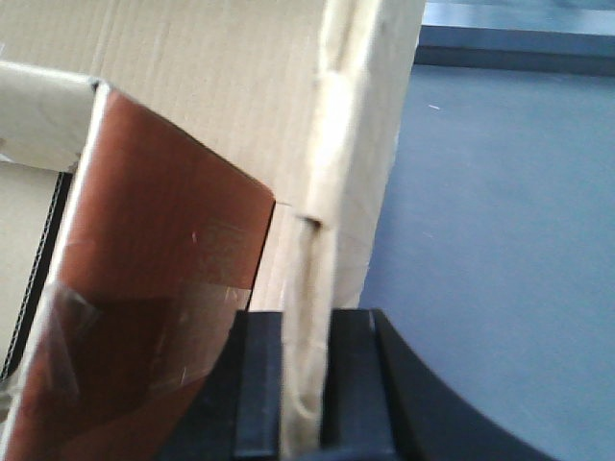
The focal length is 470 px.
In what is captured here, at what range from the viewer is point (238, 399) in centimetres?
8.0

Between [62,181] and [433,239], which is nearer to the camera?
[62,181]

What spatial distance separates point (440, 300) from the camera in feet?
1.801

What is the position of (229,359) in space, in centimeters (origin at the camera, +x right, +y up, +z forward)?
(-1.5, -2.8, 9.1)

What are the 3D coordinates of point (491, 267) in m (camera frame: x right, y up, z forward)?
(0.218, -0.063, 0.563)

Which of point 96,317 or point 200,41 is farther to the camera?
point 200,41

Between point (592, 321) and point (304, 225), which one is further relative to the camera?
point (592, 321)

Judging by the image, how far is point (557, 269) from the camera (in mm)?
548

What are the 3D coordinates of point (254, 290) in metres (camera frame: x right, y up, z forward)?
(-0.027, -0.040, 0.248)

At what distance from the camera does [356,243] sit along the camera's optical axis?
127mm

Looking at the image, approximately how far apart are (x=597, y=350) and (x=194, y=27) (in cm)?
48.7

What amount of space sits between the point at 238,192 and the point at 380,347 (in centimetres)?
11.4

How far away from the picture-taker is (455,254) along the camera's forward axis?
57.5 centimetres

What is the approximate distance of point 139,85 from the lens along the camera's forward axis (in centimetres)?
29.4

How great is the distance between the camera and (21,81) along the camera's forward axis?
0.137 metres

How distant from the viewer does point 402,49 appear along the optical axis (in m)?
0.139

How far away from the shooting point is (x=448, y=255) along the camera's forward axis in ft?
1.886

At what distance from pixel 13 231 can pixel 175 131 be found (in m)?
0.174

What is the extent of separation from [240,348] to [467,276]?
51.0 centimetres

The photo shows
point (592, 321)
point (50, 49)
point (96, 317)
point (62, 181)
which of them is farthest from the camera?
point (592, 321)

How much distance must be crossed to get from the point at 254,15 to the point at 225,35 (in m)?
0.021

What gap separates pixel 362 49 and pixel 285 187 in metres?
0.179

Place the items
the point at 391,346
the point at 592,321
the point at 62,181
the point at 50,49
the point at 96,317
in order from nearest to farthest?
the point at 391,346
the point at 96,317
the point at 62,181
the point at 50,49
the point at 592,321
